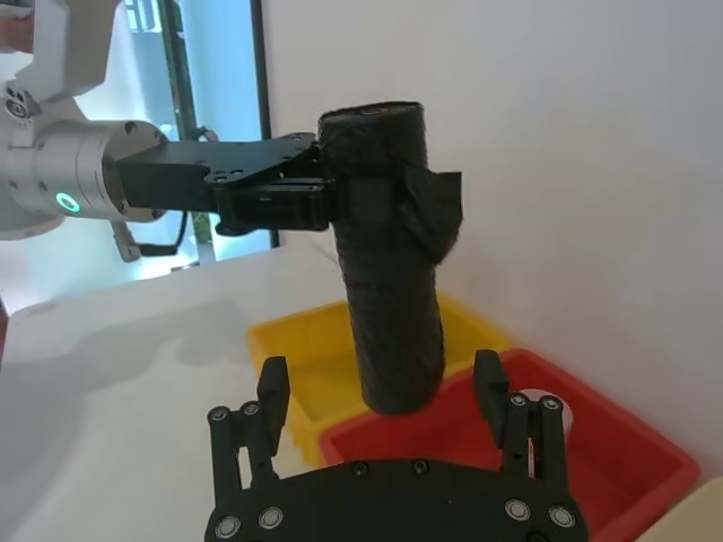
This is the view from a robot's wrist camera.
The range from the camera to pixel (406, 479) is 11 centimetres.
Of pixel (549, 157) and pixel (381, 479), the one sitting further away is pixel (549, 157).
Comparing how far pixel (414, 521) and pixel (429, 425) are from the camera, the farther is pixel (429, 425).
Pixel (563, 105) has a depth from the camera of 38 centimetres.
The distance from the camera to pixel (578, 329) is 42 centimetres.
